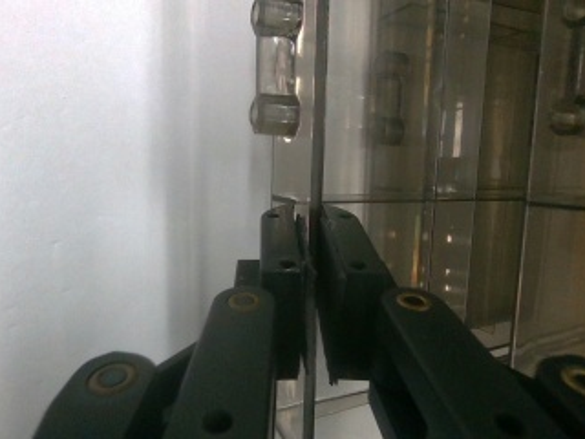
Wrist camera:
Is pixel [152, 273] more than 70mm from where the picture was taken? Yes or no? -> Yes.
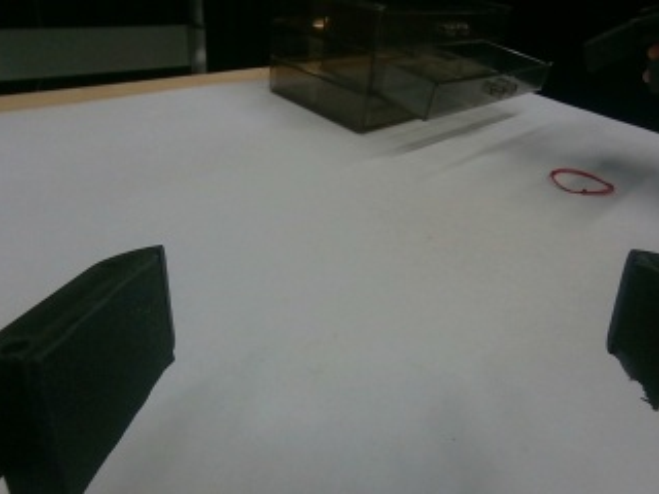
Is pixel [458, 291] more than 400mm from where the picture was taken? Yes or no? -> No.
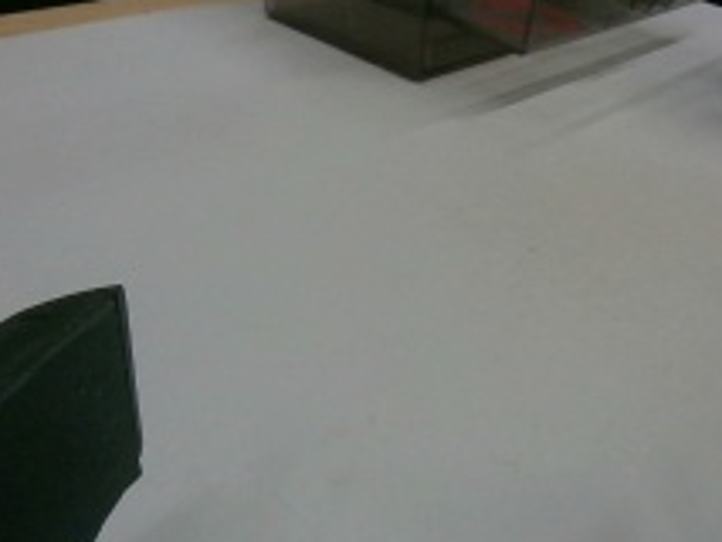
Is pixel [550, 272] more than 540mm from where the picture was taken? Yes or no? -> No.
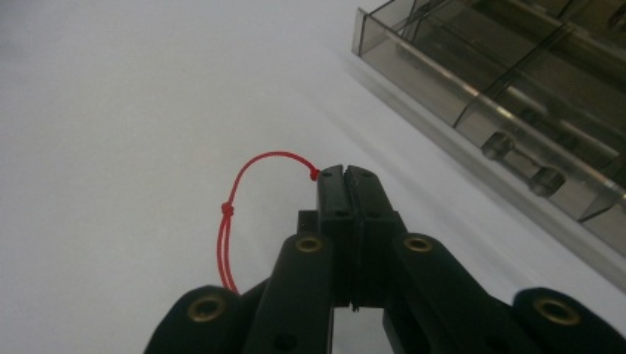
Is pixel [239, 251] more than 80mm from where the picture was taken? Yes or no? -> Yes.
